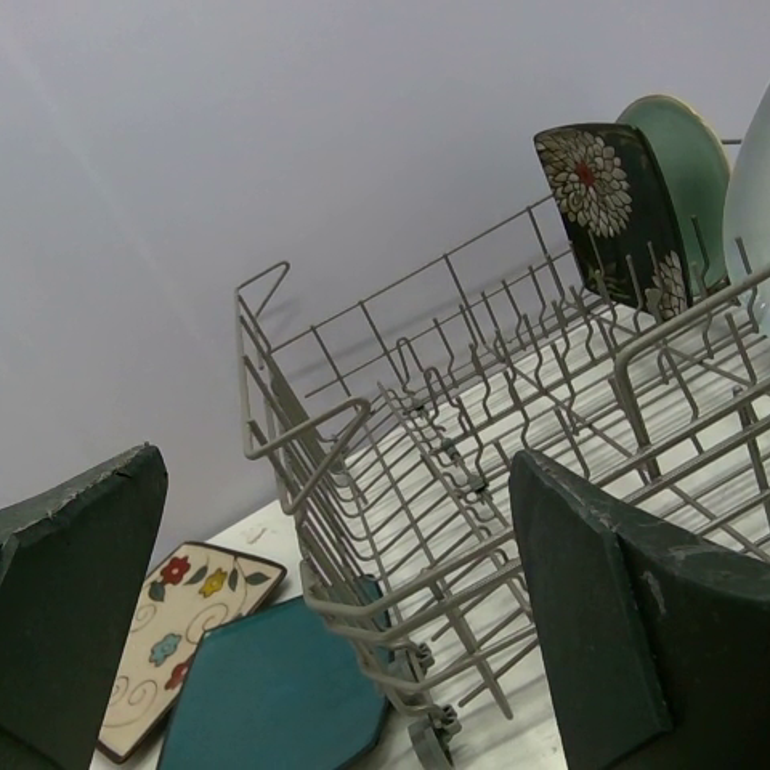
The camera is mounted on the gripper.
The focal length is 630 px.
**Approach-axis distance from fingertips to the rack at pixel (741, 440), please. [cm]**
Approx. 9.5 centimeters

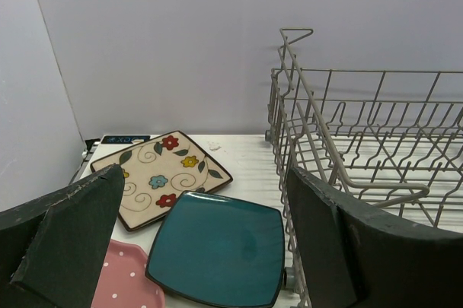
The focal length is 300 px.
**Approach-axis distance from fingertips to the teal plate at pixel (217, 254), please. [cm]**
Approx. 6.0 centimeters

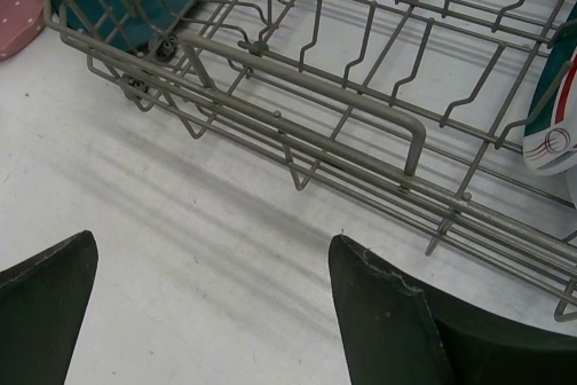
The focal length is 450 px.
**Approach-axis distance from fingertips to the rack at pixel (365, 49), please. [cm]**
Approx. 29.0 centimeters

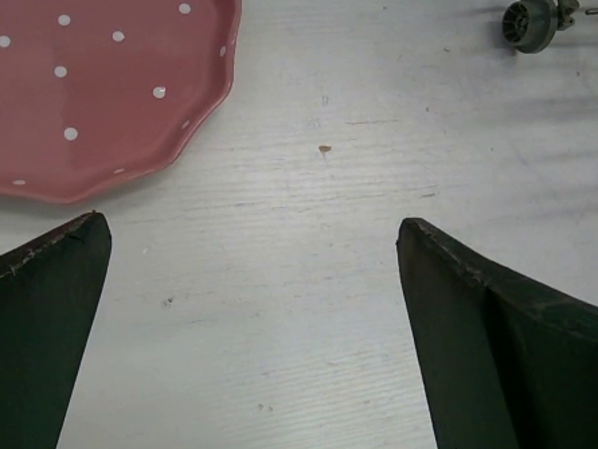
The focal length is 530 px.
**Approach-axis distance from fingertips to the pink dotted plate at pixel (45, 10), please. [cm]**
Approx. 15.9 centimeters

